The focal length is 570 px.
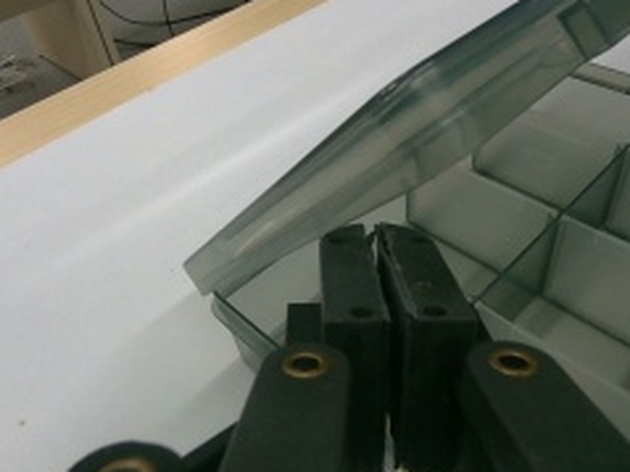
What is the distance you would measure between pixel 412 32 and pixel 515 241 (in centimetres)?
22.5

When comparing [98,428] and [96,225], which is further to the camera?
[96,225]

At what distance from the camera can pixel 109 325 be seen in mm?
228

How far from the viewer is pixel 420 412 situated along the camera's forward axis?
76 millimetres

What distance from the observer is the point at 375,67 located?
0.355 m

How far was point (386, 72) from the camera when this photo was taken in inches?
13.72

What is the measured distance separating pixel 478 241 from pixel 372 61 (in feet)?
0.595

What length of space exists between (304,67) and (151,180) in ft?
0.430

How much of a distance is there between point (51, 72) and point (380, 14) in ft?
5.899

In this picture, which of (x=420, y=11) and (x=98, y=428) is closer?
(x=98, y=428)

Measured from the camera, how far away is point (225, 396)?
0.199 metres

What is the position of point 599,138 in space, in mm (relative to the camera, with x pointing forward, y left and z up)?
(213, -107, 37)

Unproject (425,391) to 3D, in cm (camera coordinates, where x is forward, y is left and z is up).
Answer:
(7.6, -1.5, -2.1)

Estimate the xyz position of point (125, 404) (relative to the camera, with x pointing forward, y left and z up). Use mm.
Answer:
(201, 66, -59)

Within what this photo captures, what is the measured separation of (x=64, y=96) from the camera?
1.372 feet

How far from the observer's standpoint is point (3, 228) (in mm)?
280

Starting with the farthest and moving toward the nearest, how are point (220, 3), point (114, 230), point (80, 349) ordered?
point (220, 3) → point (114, 230) → point (80, 349)

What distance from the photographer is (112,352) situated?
0.219m

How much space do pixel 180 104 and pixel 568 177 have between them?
0.739ft

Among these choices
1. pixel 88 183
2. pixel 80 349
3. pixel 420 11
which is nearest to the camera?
pixel 80 349

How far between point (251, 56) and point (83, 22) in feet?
4.481

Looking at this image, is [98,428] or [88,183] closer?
[98,428]

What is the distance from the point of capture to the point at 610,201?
0.718ft
